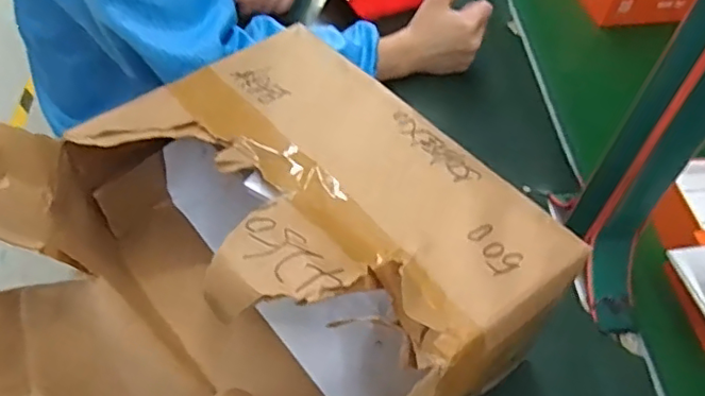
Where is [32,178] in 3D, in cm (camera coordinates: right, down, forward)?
(-23.8, -1.4, 43.3)

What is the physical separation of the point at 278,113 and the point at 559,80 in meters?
0.619

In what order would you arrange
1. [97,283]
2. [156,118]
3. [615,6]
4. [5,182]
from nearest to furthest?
[5,182], [97,283], [156,118], [615,6]

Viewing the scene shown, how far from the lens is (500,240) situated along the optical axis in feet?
1.389

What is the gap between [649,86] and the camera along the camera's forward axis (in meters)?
0.495

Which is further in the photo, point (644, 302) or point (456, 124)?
point (456, 124)

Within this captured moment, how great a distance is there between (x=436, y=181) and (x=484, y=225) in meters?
0.052

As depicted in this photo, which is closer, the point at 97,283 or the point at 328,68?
the point at 97,283

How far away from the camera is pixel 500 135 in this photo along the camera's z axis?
0.759 m

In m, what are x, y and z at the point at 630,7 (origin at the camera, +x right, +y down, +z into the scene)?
(0.374, -0.254, 0.897)

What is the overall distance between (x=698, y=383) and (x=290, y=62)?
458mm

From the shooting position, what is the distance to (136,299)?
53.1cm

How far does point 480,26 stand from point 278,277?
1.654 feet

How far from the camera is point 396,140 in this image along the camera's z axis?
0.484 metres

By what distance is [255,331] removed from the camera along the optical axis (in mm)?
539

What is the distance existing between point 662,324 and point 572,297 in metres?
0.088

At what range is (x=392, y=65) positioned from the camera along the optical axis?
77.5 centimetres

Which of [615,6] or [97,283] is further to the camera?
[615,6]

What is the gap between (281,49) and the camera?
1.837ft

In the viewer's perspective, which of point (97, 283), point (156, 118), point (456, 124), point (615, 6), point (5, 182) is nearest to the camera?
point (5, 182)

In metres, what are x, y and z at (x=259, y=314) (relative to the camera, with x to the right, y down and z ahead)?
(-0.087, 0.109, 0.544)

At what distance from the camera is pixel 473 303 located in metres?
0.390

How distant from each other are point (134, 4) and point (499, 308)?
44.9 centimetres
